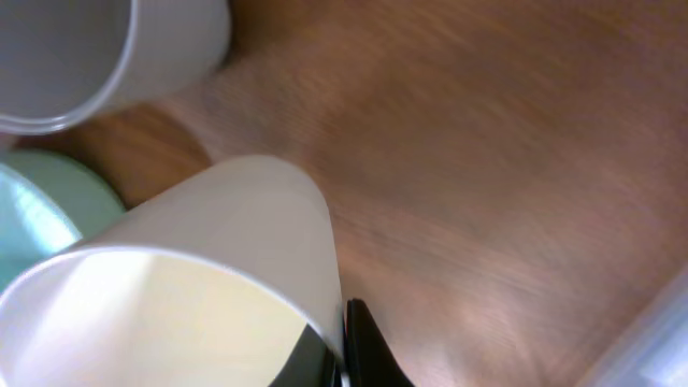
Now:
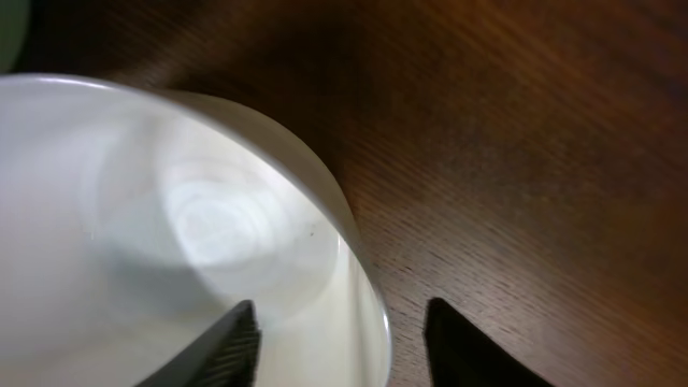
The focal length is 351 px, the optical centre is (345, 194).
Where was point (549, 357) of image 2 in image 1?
out of view
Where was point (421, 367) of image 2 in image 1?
out of view
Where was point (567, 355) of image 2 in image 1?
out of view
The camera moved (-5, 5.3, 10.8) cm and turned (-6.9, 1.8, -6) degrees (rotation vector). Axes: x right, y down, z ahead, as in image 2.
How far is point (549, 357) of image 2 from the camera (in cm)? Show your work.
Match in image 1: out of view, so can't triangulate
Depth by eye ≈ 13.7 cm
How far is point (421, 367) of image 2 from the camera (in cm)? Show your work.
Match in image 1: out of view, so can't triangulate
Depth by eye ≈ 14.7 cm
